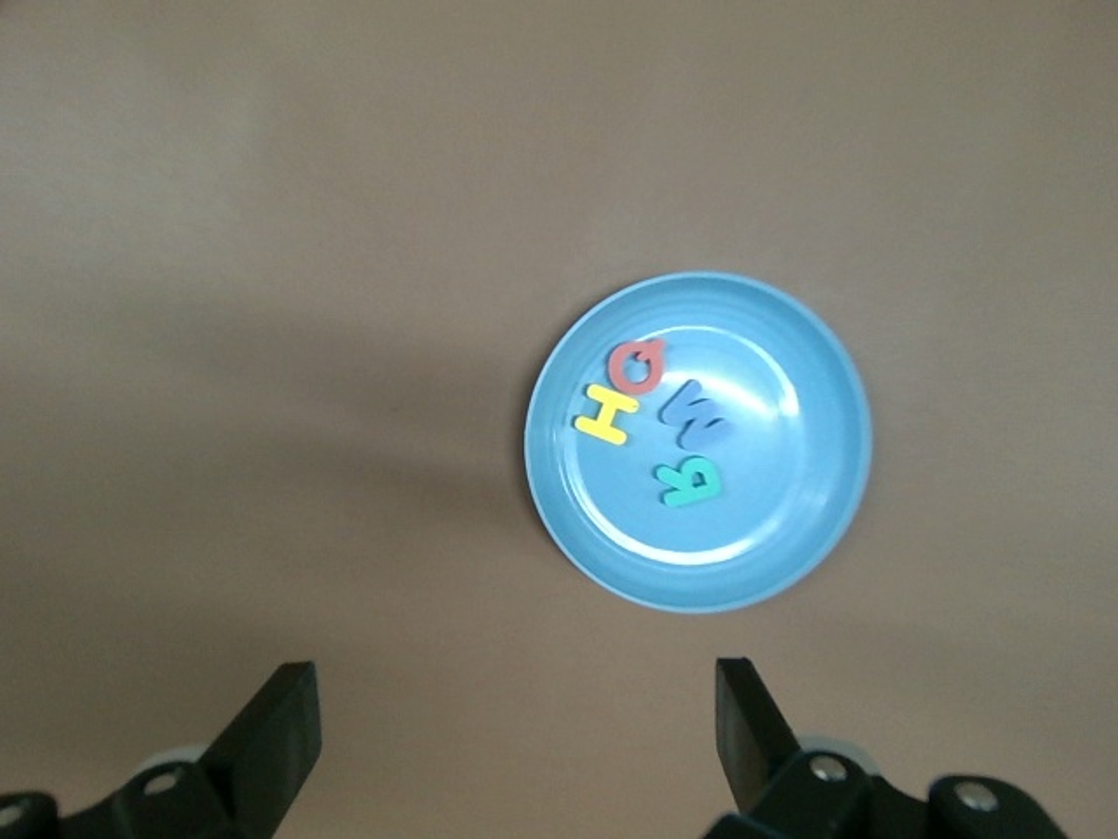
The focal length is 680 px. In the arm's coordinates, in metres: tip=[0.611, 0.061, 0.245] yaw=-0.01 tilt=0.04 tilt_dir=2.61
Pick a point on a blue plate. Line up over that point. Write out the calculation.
Blue plate: at (696, 436)
Going straight down, the gripper lands at: (553, 484)
Error right in the image ≈ 0.085 m
Error up in the image ≈ 0.027 m
Image right, in the arm's axes = (cos(yaw), sin(yaw)) = (cos(-0.01), sin(-0.01)) = (1.000, -0.010)
Image up, in the arm's axes = (-sin(yaw), cos(yaw)) = (0.010, 1.000)
Move = error right × image right + error up × image up = 0.085 × (1.000, -0.010) + 0.027 × (0.010, 1.000) = (0.085, 0.026) m
New position = tip + move = (0.611, 0.061) + (0.085, 0.026) = (0.696, 0.087) m
Distance to move = √(0.085² + 0.026²) = 0.089 m
Lined up before moving (within 0.02 m)? 0.089 ≥ 0.02, so no
